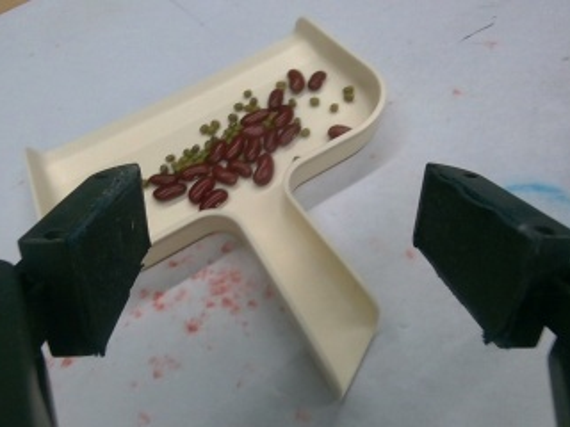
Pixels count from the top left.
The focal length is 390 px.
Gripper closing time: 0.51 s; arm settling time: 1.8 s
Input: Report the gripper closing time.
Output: 0.51 s
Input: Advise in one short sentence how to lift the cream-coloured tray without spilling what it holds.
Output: Keep it level and lift it slowly.
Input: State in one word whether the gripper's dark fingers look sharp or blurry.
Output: Blurry
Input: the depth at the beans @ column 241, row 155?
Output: 195 mm
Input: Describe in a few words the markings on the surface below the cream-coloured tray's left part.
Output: Scattered reddish specks and smudges
